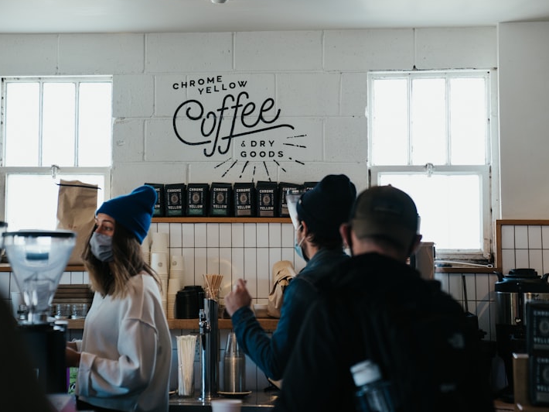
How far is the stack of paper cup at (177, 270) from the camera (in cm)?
587.5
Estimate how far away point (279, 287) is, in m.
5.602
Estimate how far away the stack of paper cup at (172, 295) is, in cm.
578.1
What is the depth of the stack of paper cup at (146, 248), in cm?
591.8
